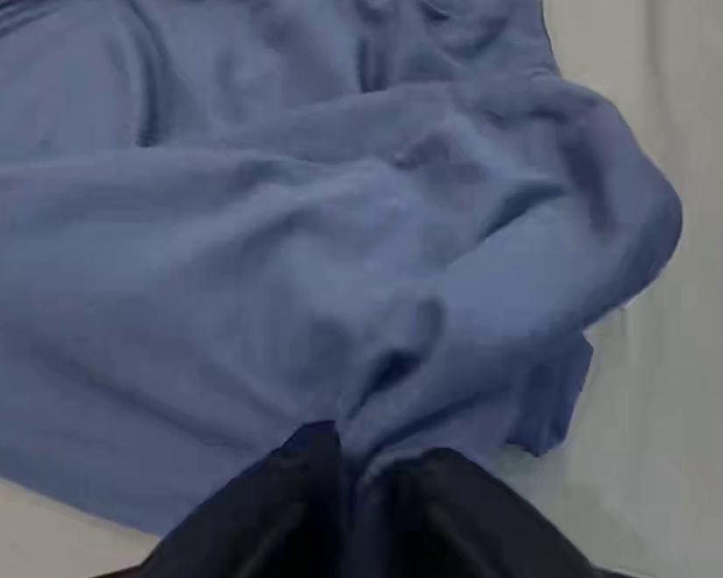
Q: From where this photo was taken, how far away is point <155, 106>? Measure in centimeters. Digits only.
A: 22.8
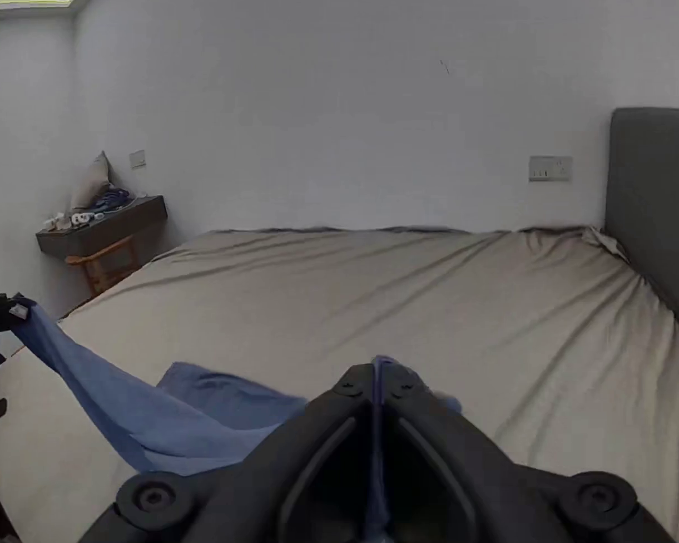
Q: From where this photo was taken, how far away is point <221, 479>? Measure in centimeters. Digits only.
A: 5.9
